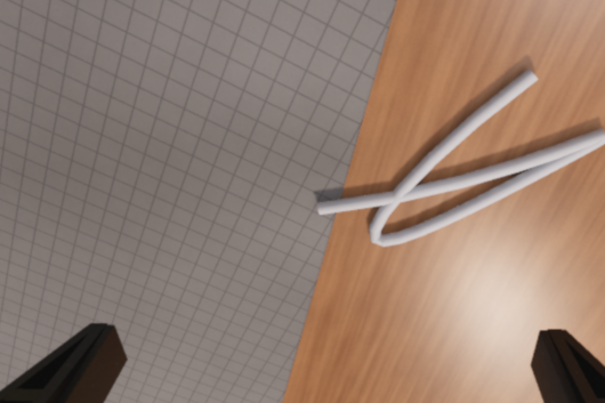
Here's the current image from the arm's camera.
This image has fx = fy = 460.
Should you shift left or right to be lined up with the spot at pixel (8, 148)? left
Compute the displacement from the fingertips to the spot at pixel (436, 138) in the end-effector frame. right by 0.040 m; up by 0.003 m; forward by 0.114 m
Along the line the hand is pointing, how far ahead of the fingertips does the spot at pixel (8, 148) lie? about 0.121 m
